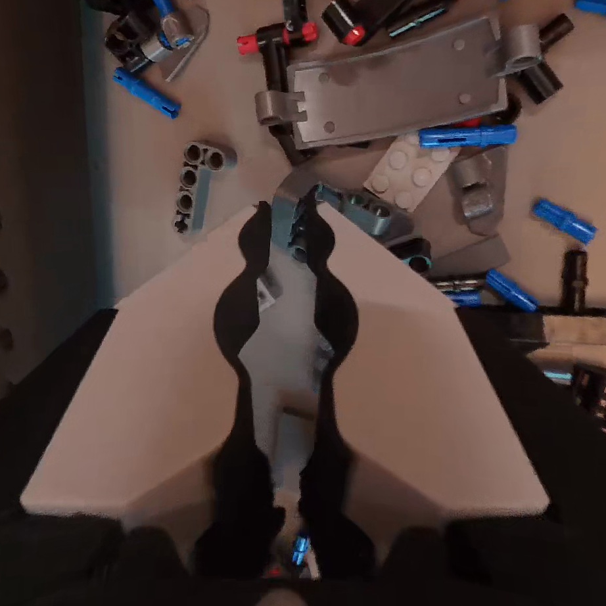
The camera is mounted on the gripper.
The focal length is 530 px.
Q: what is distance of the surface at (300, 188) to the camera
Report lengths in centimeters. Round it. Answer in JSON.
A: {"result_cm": 15}
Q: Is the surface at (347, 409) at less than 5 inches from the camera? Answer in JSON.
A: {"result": true}
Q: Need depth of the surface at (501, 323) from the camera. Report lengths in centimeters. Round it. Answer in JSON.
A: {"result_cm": 15}
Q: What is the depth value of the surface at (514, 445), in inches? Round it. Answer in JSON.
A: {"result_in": 3}
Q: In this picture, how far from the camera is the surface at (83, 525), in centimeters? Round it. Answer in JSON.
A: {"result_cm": 6}
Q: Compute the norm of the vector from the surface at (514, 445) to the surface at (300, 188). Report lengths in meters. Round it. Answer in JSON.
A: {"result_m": 0.10}
